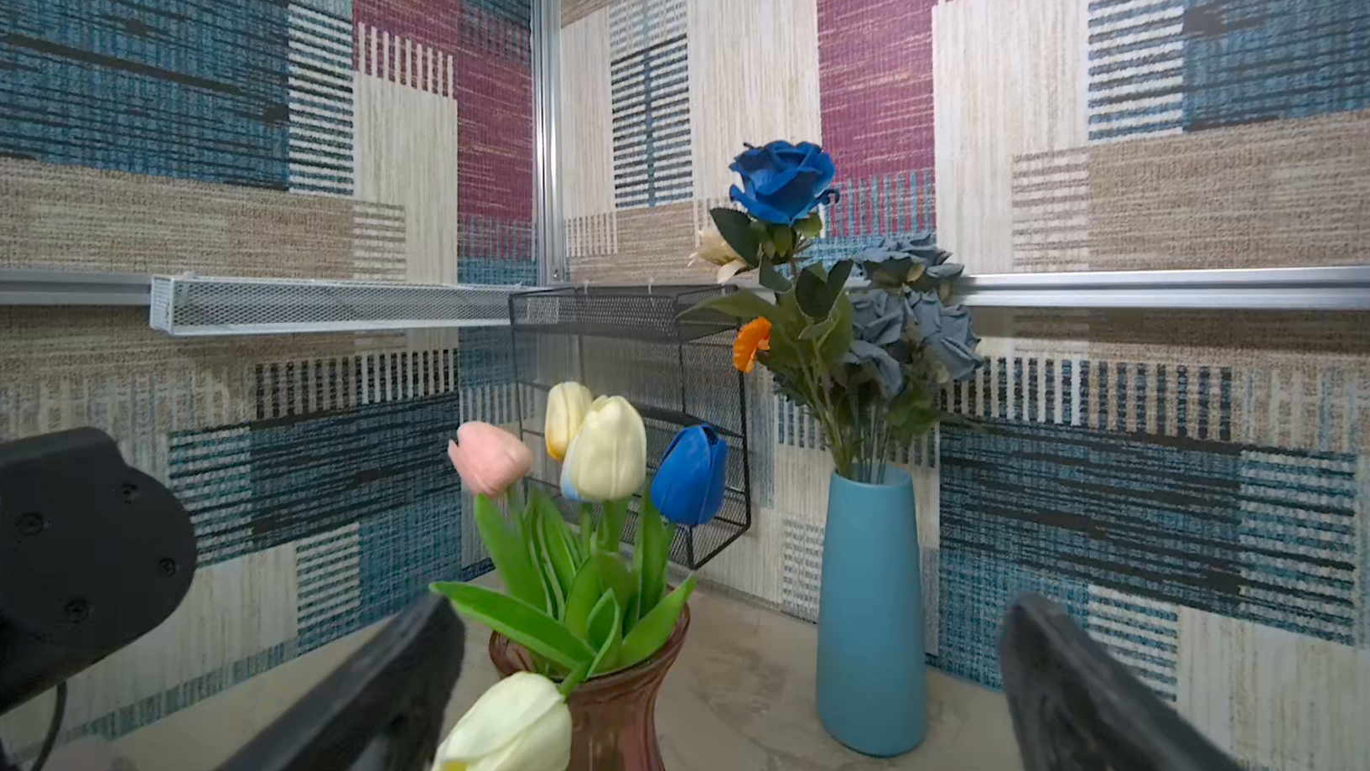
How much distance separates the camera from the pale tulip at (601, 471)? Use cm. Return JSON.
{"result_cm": 25.1}
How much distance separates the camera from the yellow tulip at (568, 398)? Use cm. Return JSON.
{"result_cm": 34.3}
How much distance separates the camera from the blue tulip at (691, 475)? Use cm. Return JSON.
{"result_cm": 25.1}
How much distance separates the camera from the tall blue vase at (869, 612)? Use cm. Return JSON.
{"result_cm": 47.9}
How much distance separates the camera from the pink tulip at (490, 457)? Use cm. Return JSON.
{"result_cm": 30.1}
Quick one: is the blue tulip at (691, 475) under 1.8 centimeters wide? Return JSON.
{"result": false}
